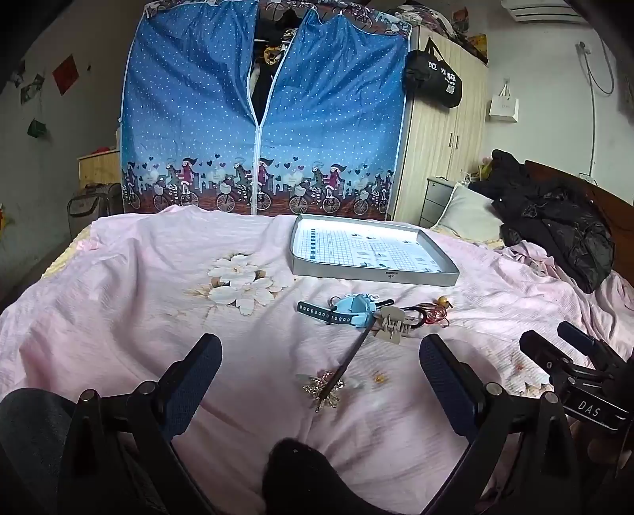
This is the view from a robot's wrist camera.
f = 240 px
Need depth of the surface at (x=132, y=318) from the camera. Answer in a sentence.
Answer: The surface at (x=132, y=318) is at a depth of 22.7 centimetres.
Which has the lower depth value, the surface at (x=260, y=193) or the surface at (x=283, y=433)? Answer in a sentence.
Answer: Between the surface at (x=260, y=193) and the surface at (x=283, y=433), the lens is nearest to the surface at (x=283, y=433).
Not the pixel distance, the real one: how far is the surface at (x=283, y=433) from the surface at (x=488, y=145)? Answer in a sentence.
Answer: The surface at (x=488, y=145) lies at a distance from the surface at (x=283, y=433) of about 198.4 centimetres.
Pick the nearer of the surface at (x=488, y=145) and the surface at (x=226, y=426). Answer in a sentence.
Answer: For the surface at (x=488, y=145) versus the surface at (x=226, y=426), closer to the camera is the surface at (x=226, y=426).
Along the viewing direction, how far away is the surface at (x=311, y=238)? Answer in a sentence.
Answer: The photo places the surface at (x=311, y=238) at a depth of 57.1 centimetres.
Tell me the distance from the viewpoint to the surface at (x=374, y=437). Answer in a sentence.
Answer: From the lens, the surface at (x=374, y=437) is about 16.8 centimetres away.
